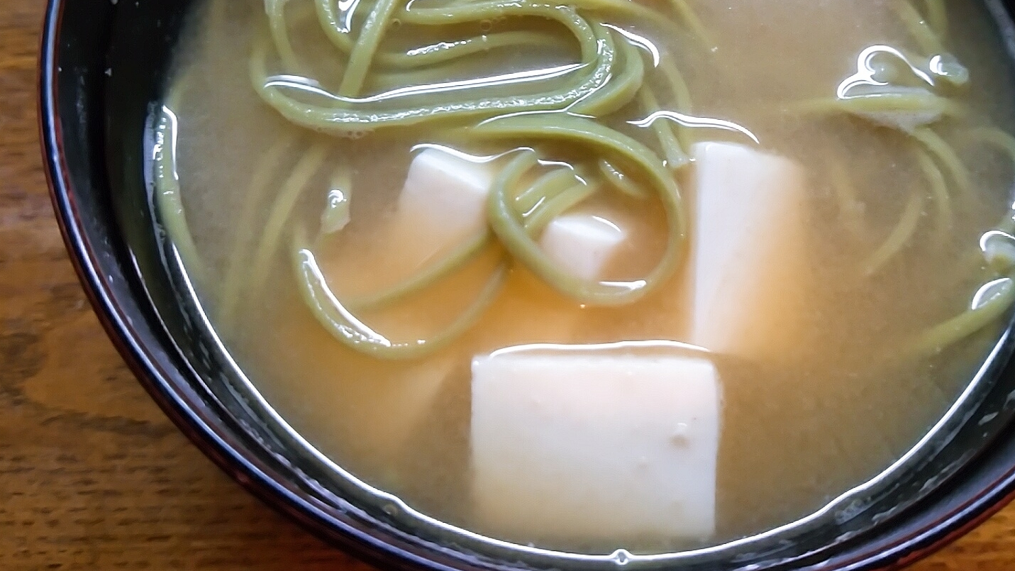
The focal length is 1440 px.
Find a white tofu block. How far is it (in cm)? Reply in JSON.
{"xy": [594, 444], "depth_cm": 15.8}
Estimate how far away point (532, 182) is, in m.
0.169
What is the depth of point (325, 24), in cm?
17.3
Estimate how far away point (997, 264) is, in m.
0.169
